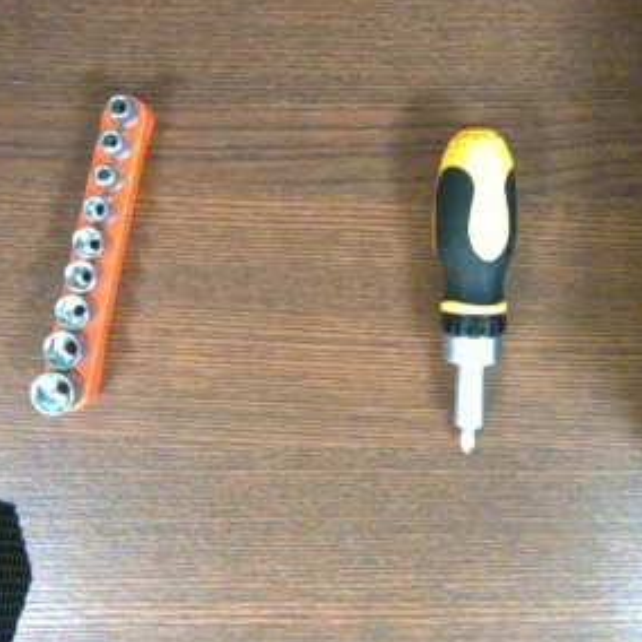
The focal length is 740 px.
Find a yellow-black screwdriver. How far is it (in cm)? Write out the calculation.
Location: (473, 222)
Edges: (474, 129), (474, 435)
Apparent span = 435 - 129 = 306 px
Real span: about 11.3 cm
Depth = focal length * real span / apparent span = 740 * 11.3 / 306 = 27.3 cm
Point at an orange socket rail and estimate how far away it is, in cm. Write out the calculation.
Location: (75, 344)
Edges: (57, 415), (139, 102)
Apparent span = sqrt((139 - 57)^2 + (415 - 102)^2) = 324 px
Real span: about 11.9 cm
Depth = focal length * real span / apparent span = 740 * 11.9 / 324 = 27.2 cm
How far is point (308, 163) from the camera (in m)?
0.287
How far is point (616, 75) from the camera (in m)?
0.290
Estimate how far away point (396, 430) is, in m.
0.287
